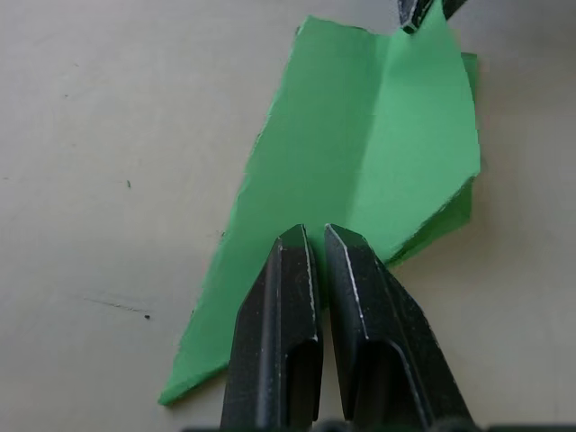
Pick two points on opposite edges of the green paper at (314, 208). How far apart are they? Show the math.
Actual size ≈ 5.6 cm
Opposite edges: (244, 182), (421, 248)
Apparent size = sqrt((421 - 244)^2 + (248 - 182)^2) = 189 px
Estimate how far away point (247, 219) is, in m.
0.103
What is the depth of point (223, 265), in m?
0.097
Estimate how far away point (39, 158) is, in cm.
11.1
